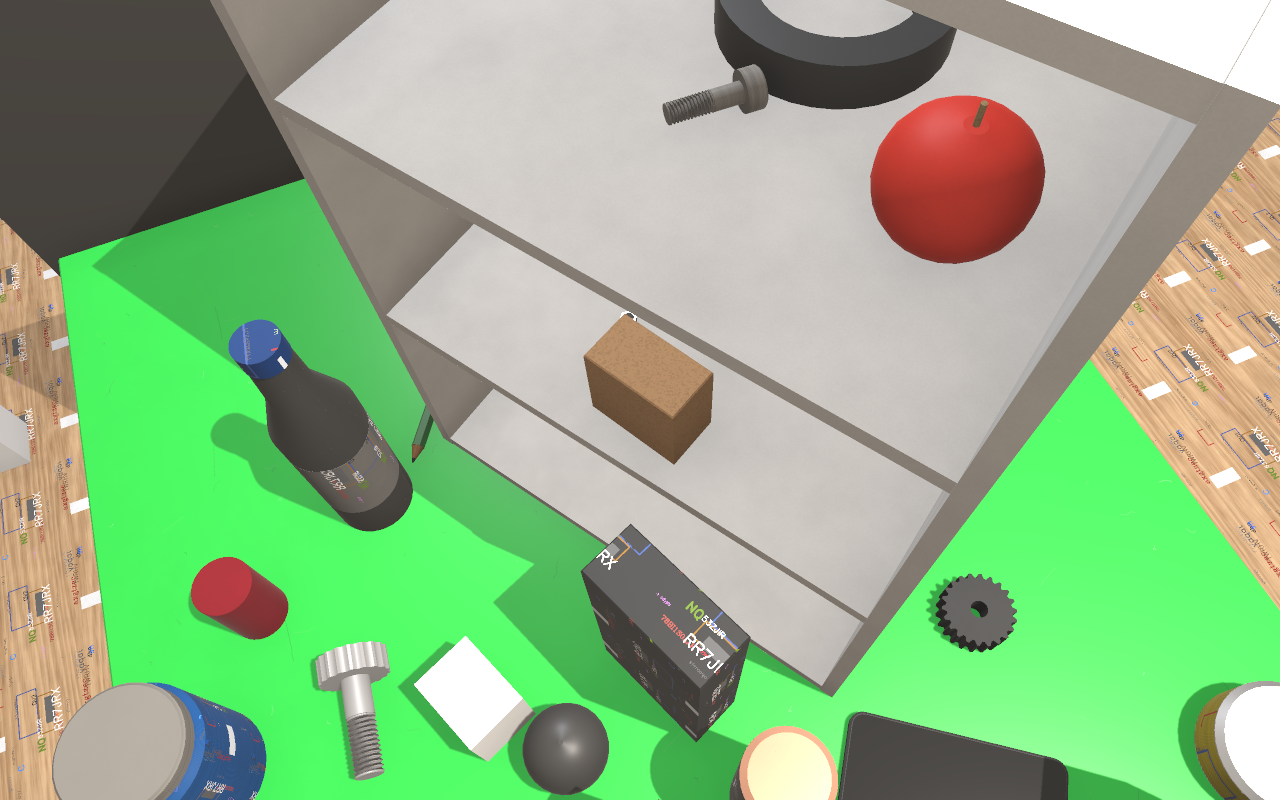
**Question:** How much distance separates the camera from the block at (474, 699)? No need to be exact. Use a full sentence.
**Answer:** The distance from the camera to the block at (474, 699) is 59 centimetres.

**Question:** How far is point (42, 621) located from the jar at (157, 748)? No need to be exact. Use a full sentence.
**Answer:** The distance from point (42, 621) to the jar at (157, 748) is 127 centimetres.

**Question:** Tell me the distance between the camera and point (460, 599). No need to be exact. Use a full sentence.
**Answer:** In camera coordinates, point (460, 599) has a depth of 68 centimetres.

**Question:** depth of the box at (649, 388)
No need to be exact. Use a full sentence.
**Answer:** Measured from the camera, the box at (649, 388) is 48 centimetres away.

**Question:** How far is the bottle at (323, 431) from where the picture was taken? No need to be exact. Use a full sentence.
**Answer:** Judging by eye, the bottle at (323, 431) is 58 centimetres from the camera.

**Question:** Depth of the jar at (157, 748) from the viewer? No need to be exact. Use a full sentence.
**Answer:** Relative to the camera, the jar at (157, 748) sits at a depth of 53 centimetres.

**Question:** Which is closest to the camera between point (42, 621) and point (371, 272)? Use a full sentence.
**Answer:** In the comparison between point (42, 621) and point (371, 272), the closer to the camera is point (371, 272).

